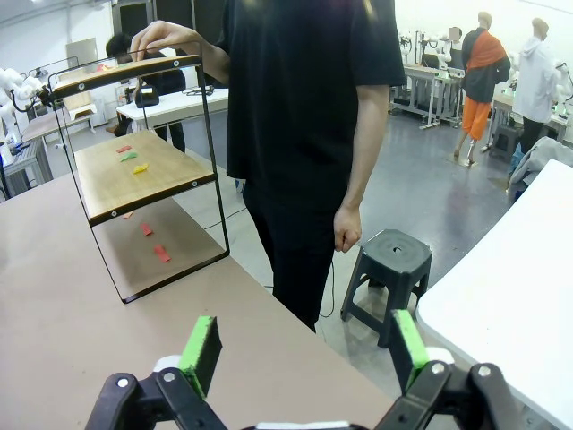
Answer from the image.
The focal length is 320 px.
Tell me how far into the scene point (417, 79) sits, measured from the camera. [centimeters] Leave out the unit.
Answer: 432.7
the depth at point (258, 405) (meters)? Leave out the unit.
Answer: 0.338
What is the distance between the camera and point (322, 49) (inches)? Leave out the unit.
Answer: 21.0
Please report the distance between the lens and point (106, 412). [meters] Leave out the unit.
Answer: 0.071
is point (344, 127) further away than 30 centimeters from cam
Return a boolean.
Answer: true
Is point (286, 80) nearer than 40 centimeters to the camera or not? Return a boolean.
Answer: false
